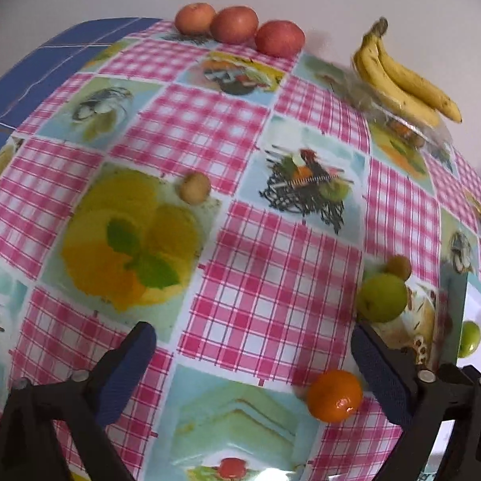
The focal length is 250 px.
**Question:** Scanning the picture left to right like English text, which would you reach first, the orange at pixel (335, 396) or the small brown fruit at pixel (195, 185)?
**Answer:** the small brown fruit

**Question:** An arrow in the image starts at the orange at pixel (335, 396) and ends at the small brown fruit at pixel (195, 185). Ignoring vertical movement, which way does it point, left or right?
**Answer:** left

